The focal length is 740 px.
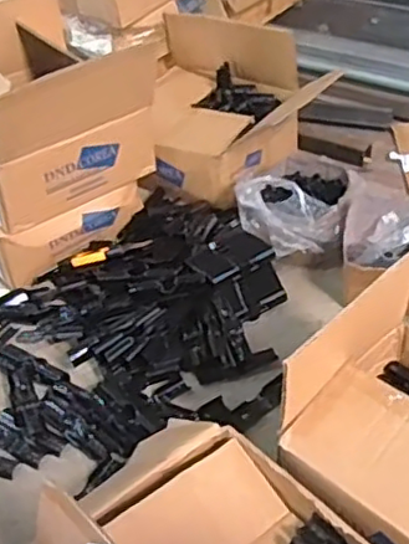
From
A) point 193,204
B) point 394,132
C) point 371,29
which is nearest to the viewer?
point 193,204

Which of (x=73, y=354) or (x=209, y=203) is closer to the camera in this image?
(x=73, y=354)

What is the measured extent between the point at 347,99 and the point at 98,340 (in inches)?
33.56

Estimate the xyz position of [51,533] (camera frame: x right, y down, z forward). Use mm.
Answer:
(-158, 271, 748)

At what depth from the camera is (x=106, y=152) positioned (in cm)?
129.8

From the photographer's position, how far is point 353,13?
6.358ft

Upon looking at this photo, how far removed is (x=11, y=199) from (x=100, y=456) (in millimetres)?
450

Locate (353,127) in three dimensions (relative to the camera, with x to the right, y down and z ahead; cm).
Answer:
(32.2, -31.1, 161.6)

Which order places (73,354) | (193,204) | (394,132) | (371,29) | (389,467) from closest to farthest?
1. (389,467)
2. (73,354)
3. (193,204)
4. (394,132)
5. (371,29)

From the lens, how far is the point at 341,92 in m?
1.665

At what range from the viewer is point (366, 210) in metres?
1.328

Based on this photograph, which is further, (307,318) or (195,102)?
(195,102)

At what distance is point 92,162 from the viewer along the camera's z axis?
4.226 ft

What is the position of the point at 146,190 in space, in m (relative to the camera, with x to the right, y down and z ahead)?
(-0.119, -0.165, 1.524)

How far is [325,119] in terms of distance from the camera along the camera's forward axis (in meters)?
1.622

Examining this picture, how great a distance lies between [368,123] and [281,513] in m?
1.008

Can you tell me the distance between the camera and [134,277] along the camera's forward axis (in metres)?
1.248

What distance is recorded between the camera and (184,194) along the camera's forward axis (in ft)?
4.808

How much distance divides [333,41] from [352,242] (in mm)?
691

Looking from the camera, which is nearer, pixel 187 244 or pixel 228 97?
pixel 187 244

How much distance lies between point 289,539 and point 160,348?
0.399 meters

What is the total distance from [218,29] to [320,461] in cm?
97.3

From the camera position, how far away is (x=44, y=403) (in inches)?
43.78
